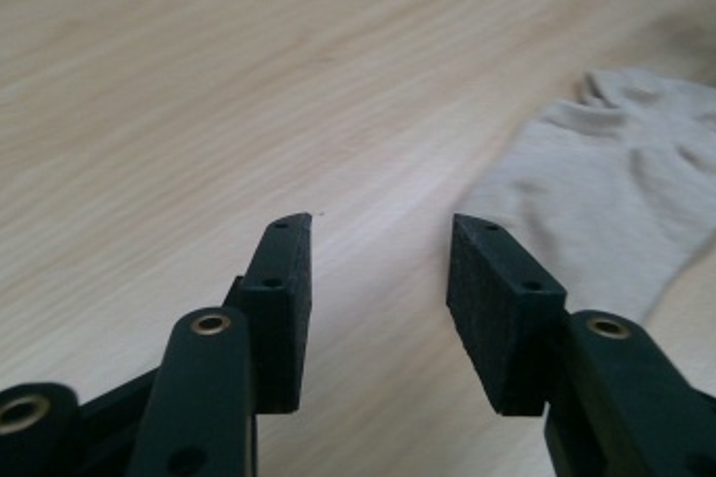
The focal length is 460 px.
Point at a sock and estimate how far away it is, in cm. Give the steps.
Pixel: (612, 187)
Edge pixels: (544, 109), (701, 248)
Size in the image = √((701 - 544)² + (248 - 109)²) = 210 px
True size ≈ 8.9 cm
Depth = focal length · true size / size in the image = 460 · 8.9 / 210 = 19.5 cm
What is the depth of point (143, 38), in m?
0.25
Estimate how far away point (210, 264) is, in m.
0.17
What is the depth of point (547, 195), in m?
0.19
